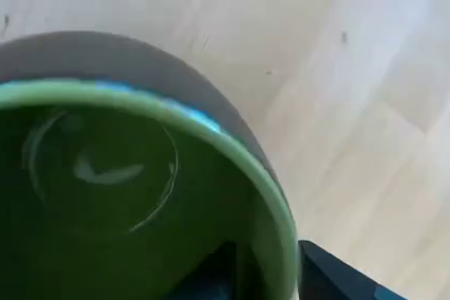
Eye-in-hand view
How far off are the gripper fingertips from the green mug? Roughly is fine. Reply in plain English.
The distance separating the green mug from the fingertips is 95 mm.
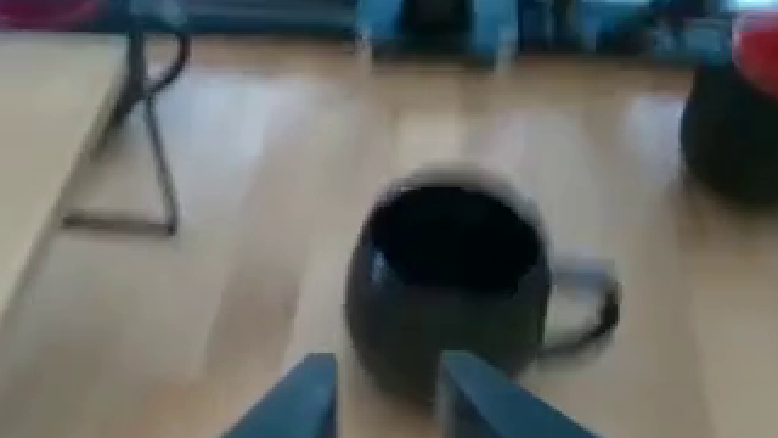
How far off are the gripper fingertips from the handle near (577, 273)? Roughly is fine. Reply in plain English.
The distance separating the handle near (577, 273) from the fingertips is 409 mm.
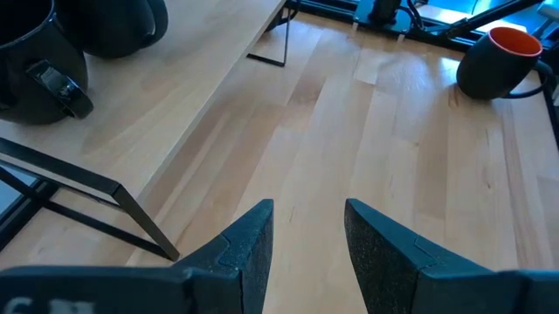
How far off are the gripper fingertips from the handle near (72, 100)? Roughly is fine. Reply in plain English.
The distance separating the handle near (72, 100) from the fingertips is 225 mm.
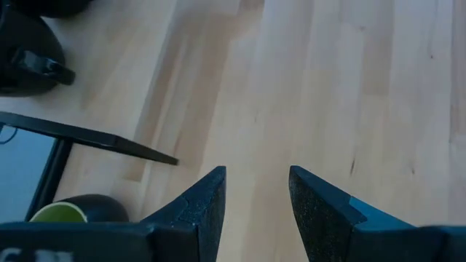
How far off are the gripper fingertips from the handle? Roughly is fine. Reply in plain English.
The distance separating the handle from the fingertips is 243 mm.
